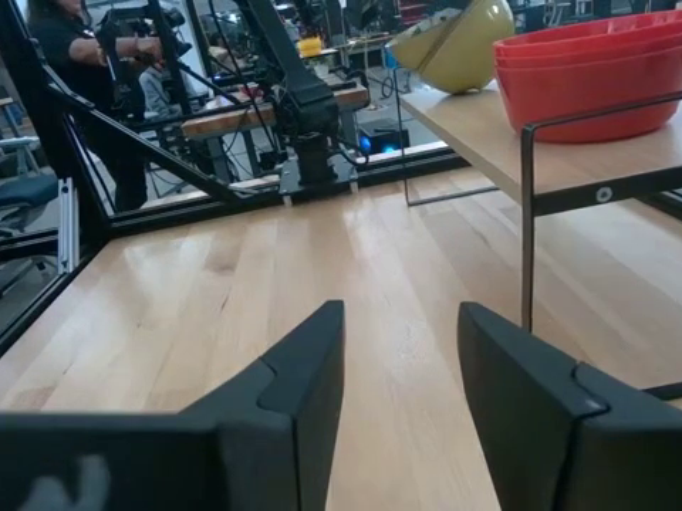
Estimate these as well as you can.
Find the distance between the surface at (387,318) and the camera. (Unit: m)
~0.409 m
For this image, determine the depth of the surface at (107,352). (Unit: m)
~0.453 m
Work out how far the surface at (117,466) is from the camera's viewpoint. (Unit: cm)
~3.6 cm
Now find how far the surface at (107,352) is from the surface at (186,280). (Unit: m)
~0.137 m
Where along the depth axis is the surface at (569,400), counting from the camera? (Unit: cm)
~6.2 cm
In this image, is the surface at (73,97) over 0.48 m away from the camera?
Yes
